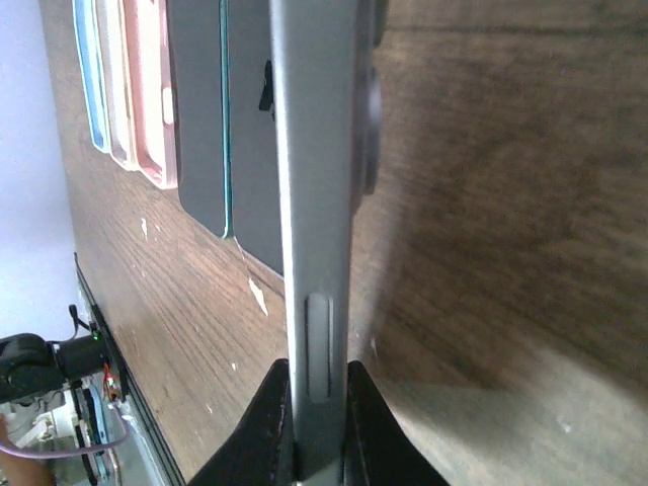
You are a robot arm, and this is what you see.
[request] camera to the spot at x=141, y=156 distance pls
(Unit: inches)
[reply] Around 11.8in.
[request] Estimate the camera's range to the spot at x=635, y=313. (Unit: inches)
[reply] Maybe 3.0in.
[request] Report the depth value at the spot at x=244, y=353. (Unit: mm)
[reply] About 230mm.
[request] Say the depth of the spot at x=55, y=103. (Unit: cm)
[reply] About 67.9cm from the camera.
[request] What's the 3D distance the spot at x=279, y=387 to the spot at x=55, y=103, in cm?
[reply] Straight line: 80.2cm.
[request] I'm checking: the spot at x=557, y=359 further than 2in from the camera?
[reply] Yes
